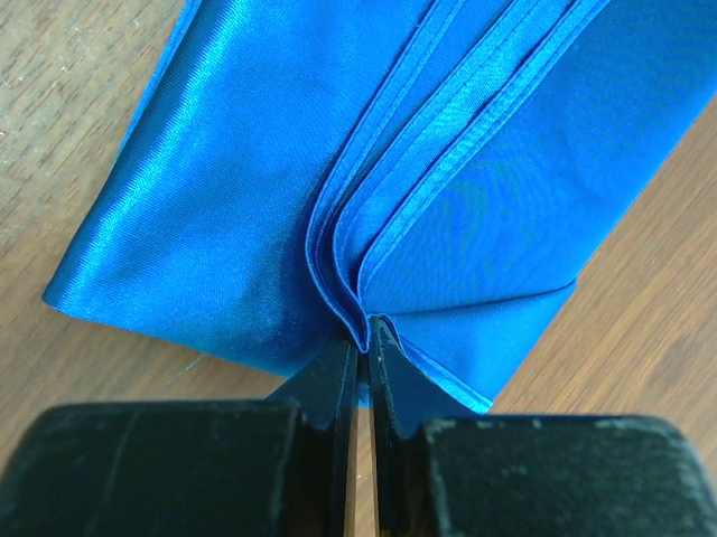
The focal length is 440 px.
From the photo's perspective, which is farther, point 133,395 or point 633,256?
point 633,256

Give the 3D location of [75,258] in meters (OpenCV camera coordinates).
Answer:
(-0.076, -0.004, 0.113)

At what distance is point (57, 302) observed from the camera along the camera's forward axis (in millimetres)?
114

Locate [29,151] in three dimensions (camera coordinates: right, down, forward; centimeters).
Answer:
(-8.2, -3.0, 10.6)

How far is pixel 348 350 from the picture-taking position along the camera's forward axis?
0.371ft

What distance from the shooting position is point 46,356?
4.79 inches

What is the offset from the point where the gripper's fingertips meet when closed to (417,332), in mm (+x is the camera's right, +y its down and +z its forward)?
(20, 4, 18)

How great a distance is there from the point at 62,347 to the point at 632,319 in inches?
9.59

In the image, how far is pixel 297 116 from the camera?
0.12 metres

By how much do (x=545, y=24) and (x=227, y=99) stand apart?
0.11 meters

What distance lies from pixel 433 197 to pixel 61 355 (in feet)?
0.40

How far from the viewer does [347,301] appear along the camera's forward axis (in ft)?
0.47

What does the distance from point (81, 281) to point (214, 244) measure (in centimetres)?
3.5

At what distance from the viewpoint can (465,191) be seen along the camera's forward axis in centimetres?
15.3

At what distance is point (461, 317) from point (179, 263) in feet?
0.34

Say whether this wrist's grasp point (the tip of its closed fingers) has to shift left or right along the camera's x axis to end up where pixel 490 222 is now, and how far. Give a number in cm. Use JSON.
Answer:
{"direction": "right", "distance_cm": 4.6}

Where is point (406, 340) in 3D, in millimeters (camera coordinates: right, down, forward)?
(14, 24, 164)

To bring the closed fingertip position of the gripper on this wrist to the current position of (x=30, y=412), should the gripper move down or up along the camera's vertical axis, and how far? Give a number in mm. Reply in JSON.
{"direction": "down", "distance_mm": 21}

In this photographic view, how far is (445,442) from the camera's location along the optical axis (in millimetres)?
35

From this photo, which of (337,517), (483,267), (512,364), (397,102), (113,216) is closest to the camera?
(337,517)

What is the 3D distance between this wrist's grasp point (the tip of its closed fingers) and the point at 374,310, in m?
0.01

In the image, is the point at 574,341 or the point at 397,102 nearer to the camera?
the point at 397,102

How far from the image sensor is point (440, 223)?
15.4cm

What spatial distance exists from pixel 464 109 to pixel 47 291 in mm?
133

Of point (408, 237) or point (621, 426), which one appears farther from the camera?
point (408, 237)

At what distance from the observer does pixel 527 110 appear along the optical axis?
5.99 inches

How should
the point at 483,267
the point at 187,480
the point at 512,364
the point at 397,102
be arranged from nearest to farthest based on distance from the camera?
the point at 187,480
the point at 397,102
the point at 483,267
the point at 512,364
